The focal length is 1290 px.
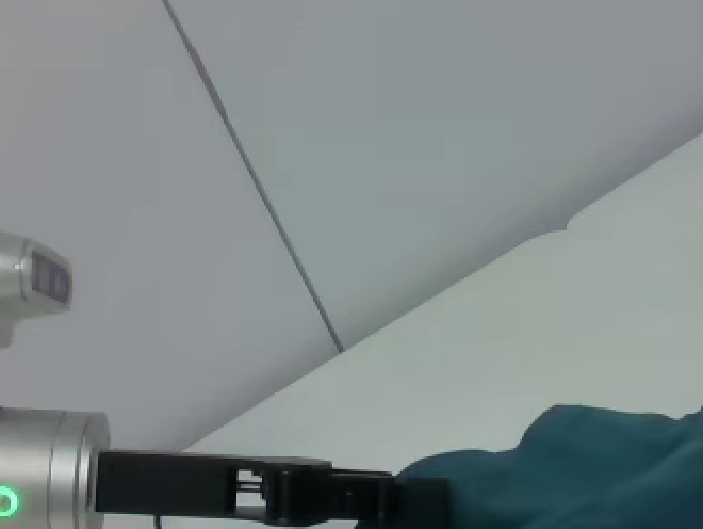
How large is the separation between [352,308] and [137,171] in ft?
0.581

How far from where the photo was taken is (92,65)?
2.715 feet

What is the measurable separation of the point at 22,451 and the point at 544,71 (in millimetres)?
556

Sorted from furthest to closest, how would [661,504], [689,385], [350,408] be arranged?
1. [350,408]
2. [689,385]
3. [661,504]

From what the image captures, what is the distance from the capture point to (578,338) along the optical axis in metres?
0.715

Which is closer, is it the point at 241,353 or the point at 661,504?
the point at 661,504

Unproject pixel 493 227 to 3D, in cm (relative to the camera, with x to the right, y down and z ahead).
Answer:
(10.3, -2.7, 93.6)

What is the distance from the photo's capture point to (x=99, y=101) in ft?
2.729

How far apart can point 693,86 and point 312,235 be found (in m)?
0.322

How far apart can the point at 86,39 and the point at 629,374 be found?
40.6 centimetres

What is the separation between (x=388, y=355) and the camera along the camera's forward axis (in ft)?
2.735

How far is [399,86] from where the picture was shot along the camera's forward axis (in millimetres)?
900

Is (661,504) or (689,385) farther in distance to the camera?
(689,385)

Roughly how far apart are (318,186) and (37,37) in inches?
8.10

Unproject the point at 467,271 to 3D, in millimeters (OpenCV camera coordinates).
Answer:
(84, 5, 930)

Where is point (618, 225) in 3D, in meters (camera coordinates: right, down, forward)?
(0.179, -0.026, 0.859)

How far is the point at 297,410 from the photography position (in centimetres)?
81.5

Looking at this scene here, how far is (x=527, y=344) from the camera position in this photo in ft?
2.428

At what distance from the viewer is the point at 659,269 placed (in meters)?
0.752

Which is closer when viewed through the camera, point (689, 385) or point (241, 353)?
point (689, 385)

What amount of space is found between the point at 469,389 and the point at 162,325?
0.240m

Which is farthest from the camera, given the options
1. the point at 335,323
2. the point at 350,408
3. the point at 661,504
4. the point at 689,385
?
the point at 335,323

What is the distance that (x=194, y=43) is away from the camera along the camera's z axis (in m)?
0.849
